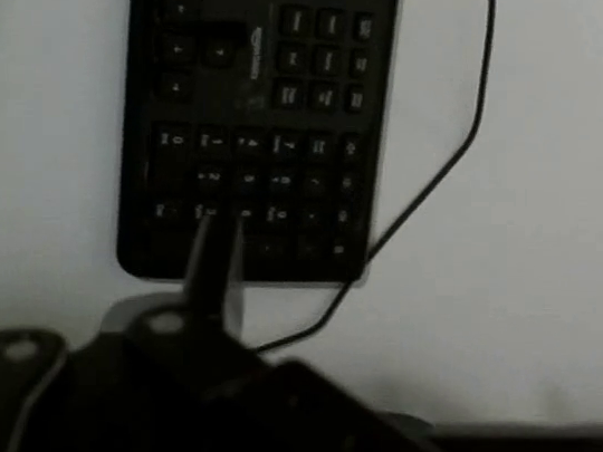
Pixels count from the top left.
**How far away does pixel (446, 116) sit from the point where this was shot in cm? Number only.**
47.2

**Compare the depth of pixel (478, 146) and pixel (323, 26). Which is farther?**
pixel (478, 146)

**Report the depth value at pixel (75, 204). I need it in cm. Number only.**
42.2

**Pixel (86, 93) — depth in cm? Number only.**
40.5

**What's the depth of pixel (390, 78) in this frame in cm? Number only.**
44.0

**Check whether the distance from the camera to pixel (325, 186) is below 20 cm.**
no

